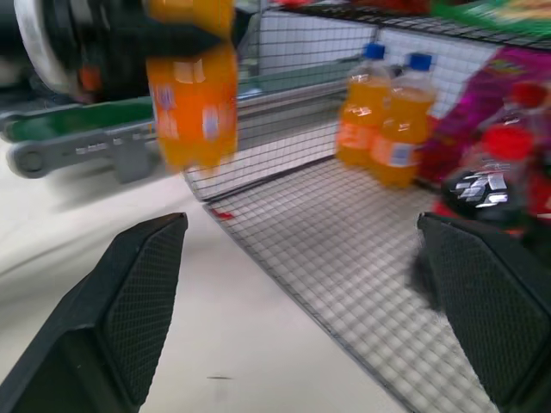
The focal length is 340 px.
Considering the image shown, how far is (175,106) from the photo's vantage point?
0.218 metres

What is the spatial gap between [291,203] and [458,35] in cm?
25.1

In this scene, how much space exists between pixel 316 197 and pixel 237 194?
0.099 metres

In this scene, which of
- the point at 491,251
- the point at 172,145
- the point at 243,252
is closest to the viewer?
the point at 491,251

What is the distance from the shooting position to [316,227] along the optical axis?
0.376 meters

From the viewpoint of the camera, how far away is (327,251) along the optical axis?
0.345 meters

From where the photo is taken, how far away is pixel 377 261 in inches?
13.25

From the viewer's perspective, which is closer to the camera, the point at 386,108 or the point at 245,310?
the point at 245,310

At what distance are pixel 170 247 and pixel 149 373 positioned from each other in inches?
1.15

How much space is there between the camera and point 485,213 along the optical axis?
23.9cm

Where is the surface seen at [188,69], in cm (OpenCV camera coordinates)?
(-4.9, -8.2, 20.3)

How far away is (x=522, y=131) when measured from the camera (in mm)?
224

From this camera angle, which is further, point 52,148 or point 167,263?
point 52,148

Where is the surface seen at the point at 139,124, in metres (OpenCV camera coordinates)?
(-0.161, -0.099, 0.412)

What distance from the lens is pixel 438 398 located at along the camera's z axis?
22.8 centimetres

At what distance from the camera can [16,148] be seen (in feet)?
1.102

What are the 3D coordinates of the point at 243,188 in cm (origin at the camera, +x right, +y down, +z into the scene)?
(-3.5, -2.3, 43.3)

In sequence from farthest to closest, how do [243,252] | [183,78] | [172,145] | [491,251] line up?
[243,252] → [172,145] → [183,78] → [491,251]

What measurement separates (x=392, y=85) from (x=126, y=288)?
413mm

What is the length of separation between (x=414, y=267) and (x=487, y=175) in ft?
0.326

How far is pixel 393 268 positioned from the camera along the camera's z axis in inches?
13.02

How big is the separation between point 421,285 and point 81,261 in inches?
12.22

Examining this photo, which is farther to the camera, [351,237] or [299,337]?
[351,237]
